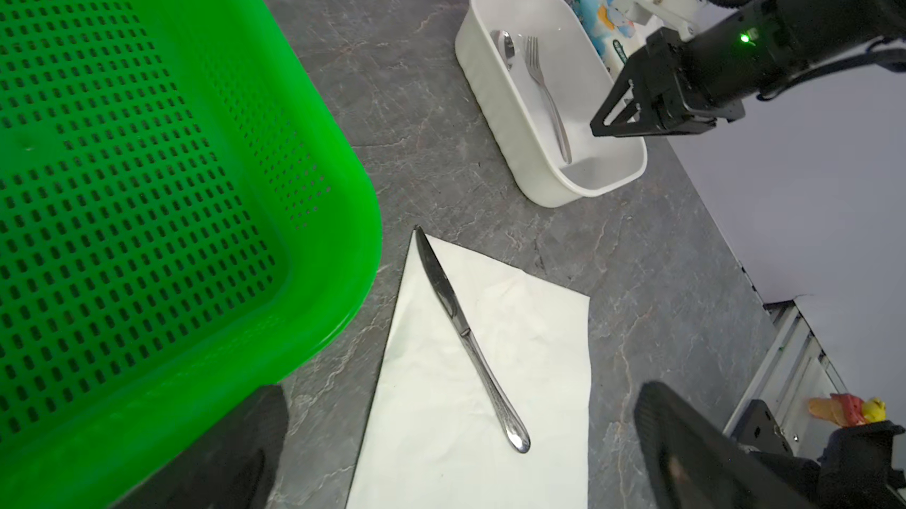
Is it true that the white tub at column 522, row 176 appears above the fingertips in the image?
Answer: Yes.
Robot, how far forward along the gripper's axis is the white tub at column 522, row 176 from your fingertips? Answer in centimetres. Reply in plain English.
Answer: 27.7cm.
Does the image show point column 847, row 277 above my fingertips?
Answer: Yes.
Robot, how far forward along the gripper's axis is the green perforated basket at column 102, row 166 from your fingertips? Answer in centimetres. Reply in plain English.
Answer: 15.3cm.
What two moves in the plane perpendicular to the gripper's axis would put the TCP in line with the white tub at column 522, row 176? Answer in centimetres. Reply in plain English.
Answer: It's 7.5cm to the right and 5.4cm down in the gripper's frame.
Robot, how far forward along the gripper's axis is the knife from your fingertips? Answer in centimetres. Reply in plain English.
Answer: 15.8cm.
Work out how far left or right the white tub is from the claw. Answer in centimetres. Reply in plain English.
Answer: Close to 7.5cm to the right.
